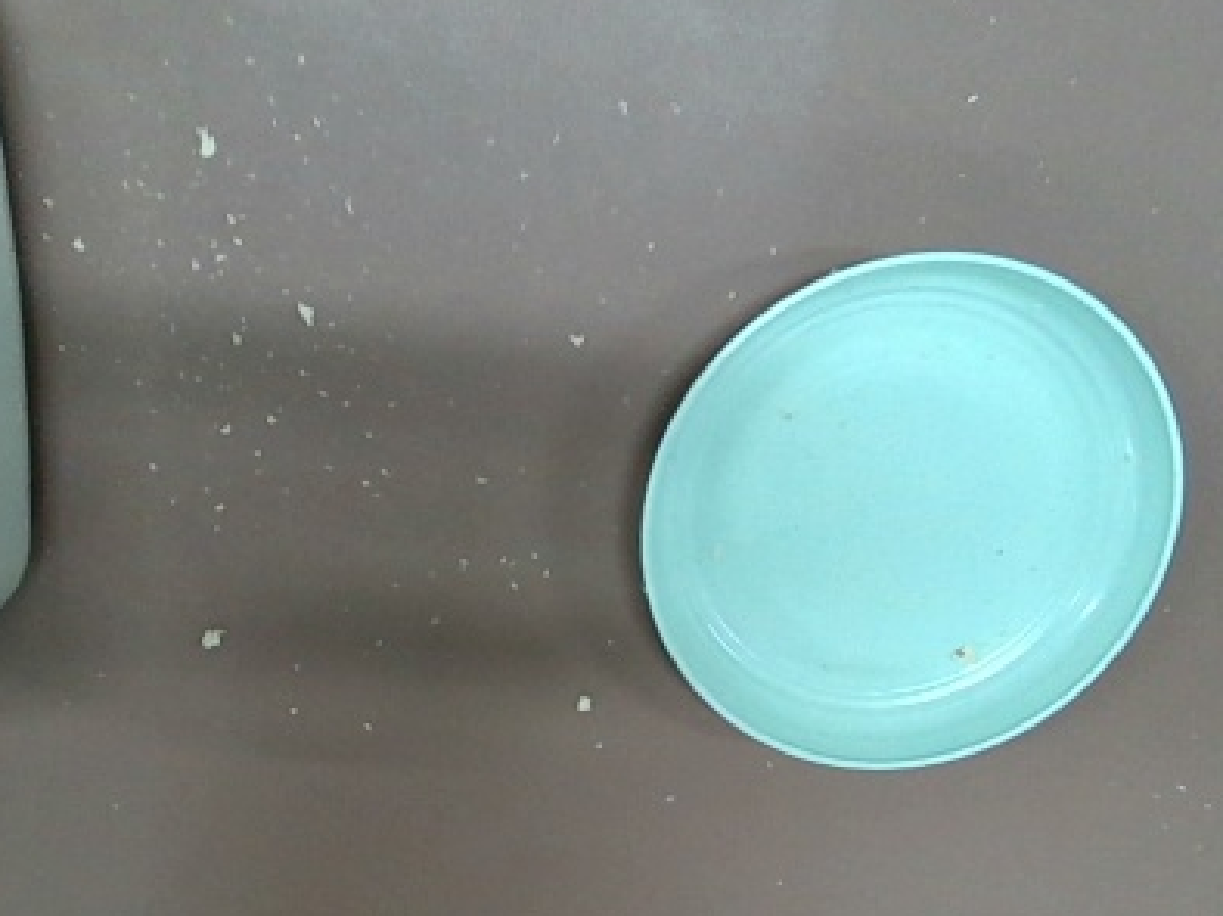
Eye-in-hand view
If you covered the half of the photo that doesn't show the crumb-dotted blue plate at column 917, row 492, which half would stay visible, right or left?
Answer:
right
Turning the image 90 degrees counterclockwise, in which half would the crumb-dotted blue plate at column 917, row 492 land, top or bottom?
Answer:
top
